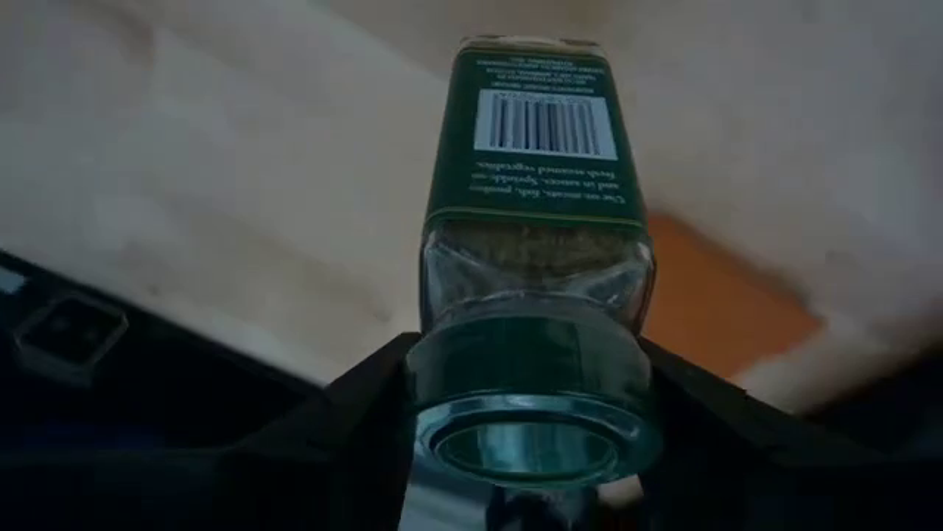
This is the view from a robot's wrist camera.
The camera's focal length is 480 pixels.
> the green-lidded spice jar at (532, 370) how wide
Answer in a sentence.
The breadth of the green-lidded spice jar at (532, 370) is about 4.1 centimeters.
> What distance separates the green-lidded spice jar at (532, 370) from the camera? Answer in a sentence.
Along the camera's viewing axis, the green-lidded spice jar at (532, 370) is 6.7 centimeters out.
